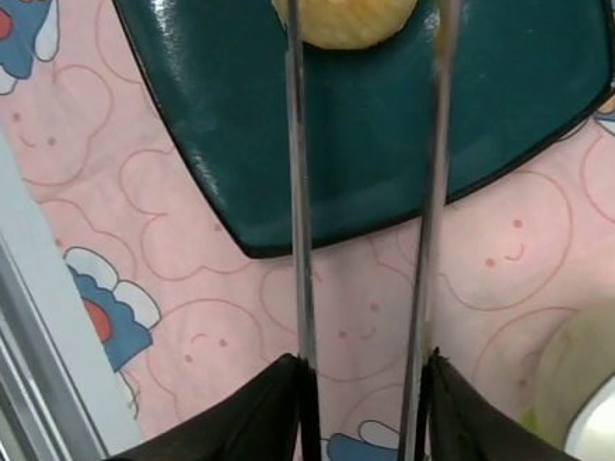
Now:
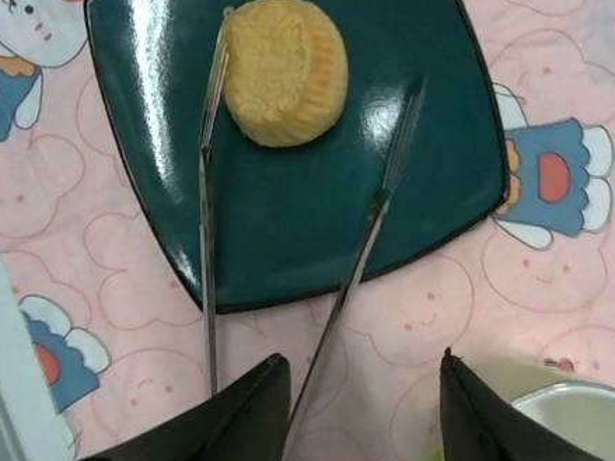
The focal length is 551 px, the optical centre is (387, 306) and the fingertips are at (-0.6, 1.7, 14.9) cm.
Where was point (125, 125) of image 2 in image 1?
[143, 42]
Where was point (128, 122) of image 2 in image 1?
[145, 38]
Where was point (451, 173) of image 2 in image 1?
[540, 62]
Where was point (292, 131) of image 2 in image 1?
[353, 23]
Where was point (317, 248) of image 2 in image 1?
[375, 173]
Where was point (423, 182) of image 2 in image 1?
[504, 79]
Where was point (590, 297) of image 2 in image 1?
out of view
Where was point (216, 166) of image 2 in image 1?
[255, 82]
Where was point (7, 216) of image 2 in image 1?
[41, 162]
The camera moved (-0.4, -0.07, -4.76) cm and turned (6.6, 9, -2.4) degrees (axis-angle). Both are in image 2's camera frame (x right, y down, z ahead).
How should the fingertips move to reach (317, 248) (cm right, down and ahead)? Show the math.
In image 1: (375, 173)
Lens distortion: small
Corrected for the turn = (375, 173) rotated by (-6.6, -9, 2.4) degrees = (293, 235)
Parallax in x = 293 - 317 = -24 px
Pixels from centre = 293 - 387 = -94 px
Depth = (focal length · move right - pixels from centre · move ahead) / parallax = (551 · (-0.4) - (-94) · (-4.76)) / (-24) = (-220.4 - 447.44) / (-24) = -667.84 / (-24) = 27.8 cm
Right of the camera = (x - centre x) · depth / focal length = (317 - 387) · 27.8 / 551 = -3.5 cm
Down from the camera = (y - centre y) · depth / focal length = (248 - 306) · 27.8 / 551 = -2.9 cm
From the fingertips = (right, down, depth) - fingertips = (-3.5, -2.9, 27.8) - (-0.6, 1.7, 14.9) = (-2.9, -4.6, 12.9) cm
Between the fingers? no
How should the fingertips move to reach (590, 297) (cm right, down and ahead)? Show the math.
In image 1: out of view, so can't triangulate
Depth ≈ 29.4 cm
Right of the camera = (x - centre x) · depth / focal length = (590 - 387) · 29.4 / 551 = 10.8 cm
Down from the camera = (y - centre y) · depth / focal length = (297 - 306) · 29.4 / 551 = -0.5 cm
From the fingertips = (right, down, depth) - fingertips = (10.8, -0.5, 29.4) - (-0.6, 1.7, 14.9) = (11.4, -2.2, 14.5) cm
Between the fingers? no
